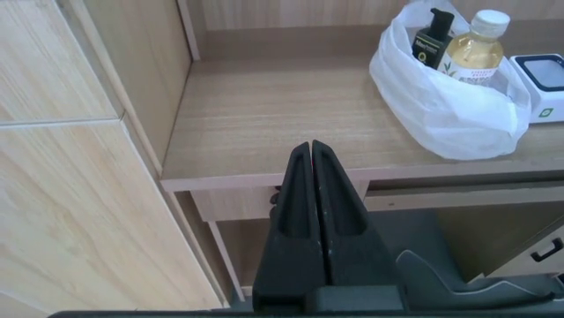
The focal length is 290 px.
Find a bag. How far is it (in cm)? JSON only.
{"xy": [463, 118], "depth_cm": 38.5}
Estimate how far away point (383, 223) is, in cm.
120.6
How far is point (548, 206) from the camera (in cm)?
71.3
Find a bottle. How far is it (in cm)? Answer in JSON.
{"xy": [472, 56], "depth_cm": 39.2}
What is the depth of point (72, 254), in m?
0.562
